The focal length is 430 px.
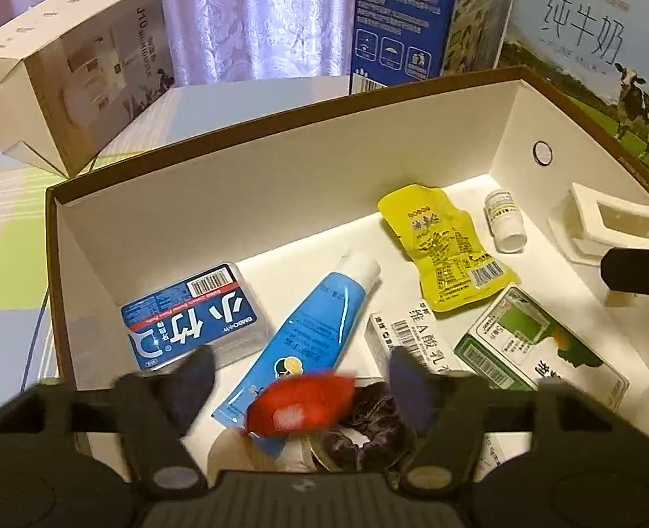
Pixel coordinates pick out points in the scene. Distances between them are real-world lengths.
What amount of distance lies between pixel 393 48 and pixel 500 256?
187 millimetres

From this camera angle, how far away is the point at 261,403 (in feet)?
0.698

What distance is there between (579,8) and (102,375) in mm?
490

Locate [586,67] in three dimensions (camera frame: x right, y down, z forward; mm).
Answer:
(275, -204, 362)

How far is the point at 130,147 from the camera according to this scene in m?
0.375

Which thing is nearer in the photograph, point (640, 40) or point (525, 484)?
point (525, 484)

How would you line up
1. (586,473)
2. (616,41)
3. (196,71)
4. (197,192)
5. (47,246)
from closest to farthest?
(586,473)
(47,246)
(197,192)
(616,41)
(196,71)

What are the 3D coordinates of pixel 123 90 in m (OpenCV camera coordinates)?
(-0.193, -0.166, 0.365)

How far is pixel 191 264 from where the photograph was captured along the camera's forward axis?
10.57 inches

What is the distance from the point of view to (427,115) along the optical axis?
0.268 metres

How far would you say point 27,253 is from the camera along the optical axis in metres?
0.290

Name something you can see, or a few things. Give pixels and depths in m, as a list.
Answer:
- brown box (292, 114): 0.220 m
- blue tube (310, 322): 0.254 m
- yellow pouch (443, 247): 0.293 m
- small white bottle (504, 221): 0.303 m
- red packet (301, 407): 0.206 m
- blue tin (194, 317): 0.238 m

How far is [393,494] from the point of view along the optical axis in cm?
5.9

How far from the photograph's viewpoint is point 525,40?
394 millimetres

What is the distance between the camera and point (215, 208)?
0.808 feet

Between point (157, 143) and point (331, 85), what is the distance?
0.191 m

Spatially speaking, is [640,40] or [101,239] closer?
[101,239]

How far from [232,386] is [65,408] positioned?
0.173m
